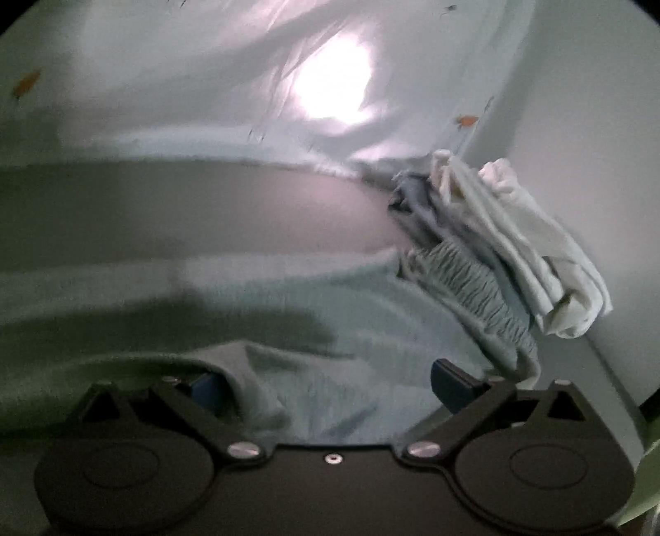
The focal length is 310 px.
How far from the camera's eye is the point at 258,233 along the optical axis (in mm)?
327

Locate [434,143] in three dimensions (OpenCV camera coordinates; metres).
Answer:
(0.204, -0.301, 0.573)

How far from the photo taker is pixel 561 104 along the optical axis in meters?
0.447

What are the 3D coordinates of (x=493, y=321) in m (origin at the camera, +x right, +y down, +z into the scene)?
(0.162, 0.036, 0.291)

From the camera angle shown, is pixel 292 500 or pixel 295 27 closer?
pixel 292 500

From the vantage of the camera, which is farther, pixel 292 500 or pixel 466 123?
pixel 466 123

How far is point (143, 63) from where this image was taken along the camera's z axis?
0.942 ft

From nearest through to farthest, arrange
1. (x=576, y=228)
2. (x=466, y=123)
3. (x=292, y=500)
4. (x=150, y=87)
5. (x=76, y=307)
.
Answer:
(x=292, y=500), (x=76, y=307), (x=150, y=87), (x=576, y=228), (x=466, y=123)

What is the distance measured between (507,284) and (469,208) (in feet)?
0.373

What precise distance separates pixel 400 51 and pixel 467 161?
1.055ft

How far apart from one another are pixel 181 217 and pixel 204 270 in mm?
98

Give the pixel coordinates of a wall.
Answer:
(598, 124)

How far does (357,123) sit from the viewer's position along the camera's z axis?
1.740 ft

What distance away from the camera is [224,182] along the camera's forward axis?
0.394m

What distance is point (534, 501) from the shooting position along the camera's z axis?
36 millimetres

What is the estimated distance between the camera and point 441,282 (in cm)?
32.4

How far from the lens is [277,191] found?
1.386 feet

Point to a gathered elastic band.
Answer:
(474,289)

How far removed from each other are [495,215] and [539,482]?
374 mm
